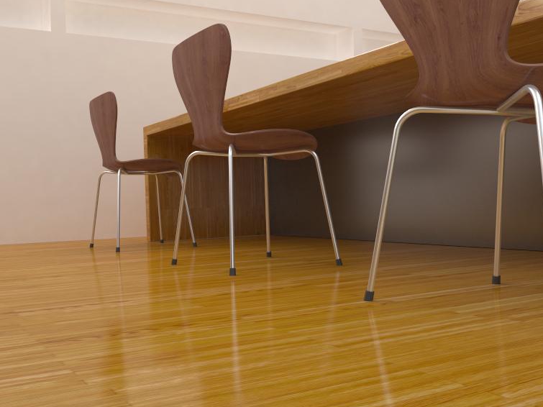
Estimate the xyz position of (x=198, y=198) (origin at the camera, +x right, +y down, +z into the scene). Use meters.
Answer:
(-0.40, -0.03, 3.48)

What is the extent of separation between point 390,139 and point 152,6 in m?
2.06

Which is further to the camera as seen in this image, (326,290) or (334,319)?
(326,290)

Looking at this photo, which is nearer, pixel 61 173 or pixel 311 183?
pixel 311 183

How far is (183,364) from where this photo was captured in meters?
0.78

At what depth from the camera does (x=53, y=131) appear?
3.64 metres

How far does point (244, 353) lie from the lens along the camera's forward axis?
827mm

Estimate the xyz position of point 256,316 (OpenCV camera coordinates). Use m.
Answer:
(-0.03, 0.19, 1.09)

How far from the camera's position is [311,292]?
1.36 metres

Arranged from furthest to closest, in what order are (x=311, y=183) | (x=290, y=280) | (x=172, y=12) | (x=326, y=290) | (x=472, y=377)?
(x=172, y=12), (x=311, y=183), (x=290, y=280), (x=326, y=290), (x=472, y=377)

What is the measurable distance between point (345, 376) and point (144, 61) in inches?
138

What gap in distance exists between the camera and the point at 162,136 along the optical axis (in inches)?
133

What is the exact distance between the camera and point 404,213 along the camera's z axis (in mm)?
2737

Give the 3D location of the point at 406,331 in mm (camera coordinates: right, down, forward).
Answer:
(198, 188, 938)

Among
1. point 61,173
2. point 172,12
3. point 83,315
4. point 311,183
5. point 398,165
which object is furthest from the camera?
point 172,12

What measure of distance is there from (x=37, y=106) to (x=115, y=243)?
962mm

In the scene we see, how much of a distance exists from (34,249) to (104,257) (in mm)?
712

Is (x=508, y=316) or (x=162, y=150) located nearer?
(x=508, y=316)

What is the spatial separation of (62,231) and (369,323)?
2.99m

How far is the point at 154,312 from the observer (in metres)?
1.16

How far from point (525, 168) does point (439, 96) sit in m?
1.23

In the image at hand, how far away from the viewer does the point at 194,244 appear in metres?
2.87

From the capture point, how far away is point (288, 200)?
3.52 meters
